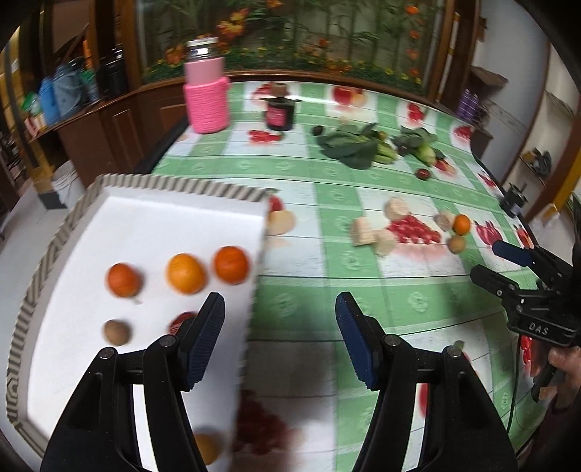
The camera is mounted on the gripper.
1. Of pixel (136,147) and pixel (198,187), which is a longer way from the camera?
pixel (136,147)
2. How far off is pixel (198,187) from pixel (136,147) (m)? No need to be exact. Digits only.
1.31
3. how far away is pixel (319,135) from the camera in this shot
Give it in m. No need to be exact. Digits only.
0.38
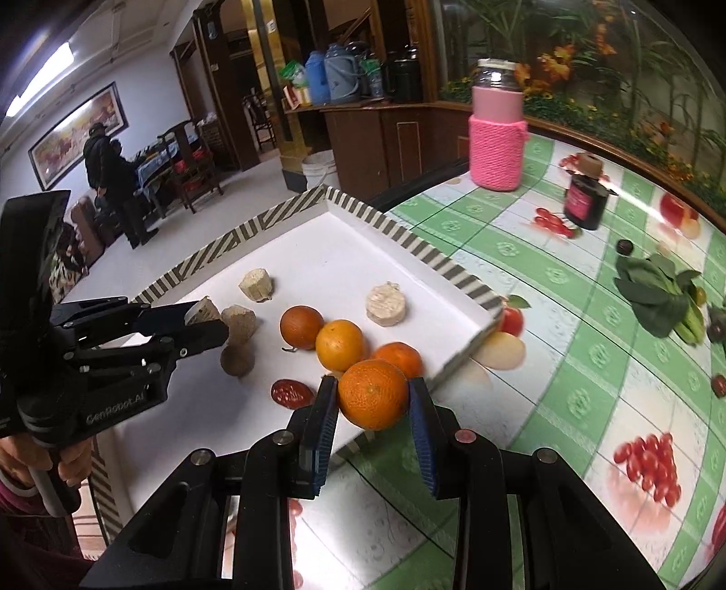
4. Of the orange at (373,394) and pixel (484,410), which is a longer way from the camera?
pixel (484,410)
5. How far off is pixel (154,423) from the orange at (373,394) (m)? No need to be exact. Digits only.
0.20
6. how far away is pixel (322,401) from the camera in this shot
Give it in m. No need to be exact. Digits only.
0.10
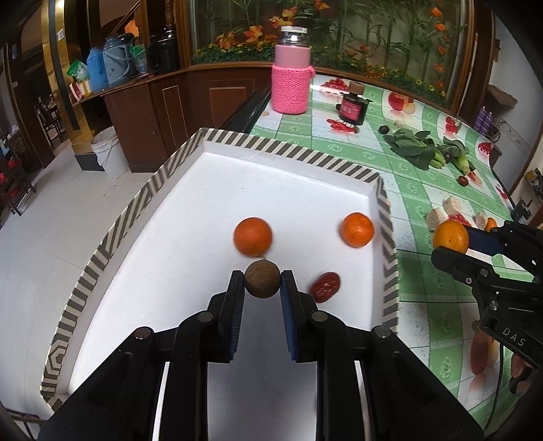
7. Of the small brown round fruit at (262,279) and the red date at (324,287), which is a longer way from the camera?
red date
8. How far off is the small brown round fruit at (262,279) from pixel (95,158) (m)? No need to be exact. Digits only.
2.05
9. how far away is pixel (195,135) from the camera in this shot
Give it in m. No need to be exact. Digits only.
0.22
